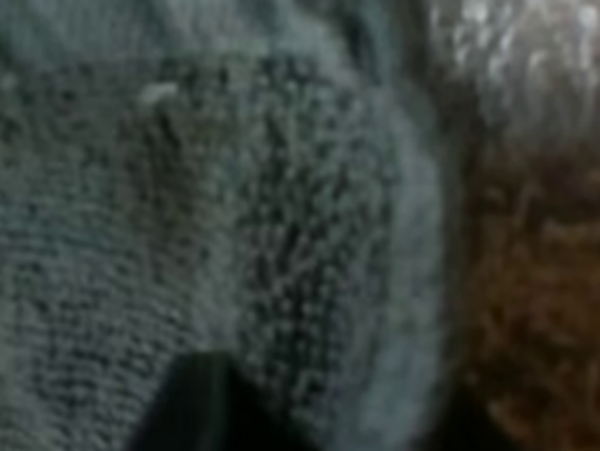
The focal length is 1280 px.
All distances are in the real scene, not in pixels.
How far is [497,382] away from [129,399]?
0.039m

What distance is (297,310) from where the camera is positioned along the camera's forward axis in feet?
0.376

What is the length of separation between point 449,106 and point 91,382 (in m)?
0.051

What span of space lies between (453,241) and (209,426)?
30 mm

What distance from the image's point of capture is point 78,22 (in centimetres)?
12.7

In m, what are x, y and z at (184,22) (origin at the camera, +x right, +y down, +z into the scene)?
(-0.011, -0.019, 0.121)

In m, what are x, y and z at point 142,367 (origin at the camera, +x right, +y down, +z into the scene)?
(-0.016, 0.015, 0.132)

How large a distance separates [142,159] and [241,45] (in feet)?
0.062

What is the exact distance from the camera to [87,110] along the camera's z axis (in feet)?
0.433

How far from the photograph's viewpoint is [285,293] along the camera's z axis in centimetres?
11.5

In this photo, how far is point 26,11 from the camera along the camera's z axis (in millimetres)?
129

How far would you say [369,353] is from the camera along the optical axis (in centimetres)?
11.0

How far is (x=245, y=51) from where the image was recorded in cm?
11.8

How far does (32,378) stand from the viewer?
143mm

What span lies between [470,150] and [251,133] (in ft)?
0.066

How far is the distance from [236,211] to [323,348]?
16mm

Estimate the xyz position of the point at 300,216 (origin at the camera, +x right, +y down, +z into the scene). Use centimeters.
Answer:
(0.0, -0.1, 11.5)

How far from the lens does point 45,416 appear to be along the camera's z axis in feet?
0.467
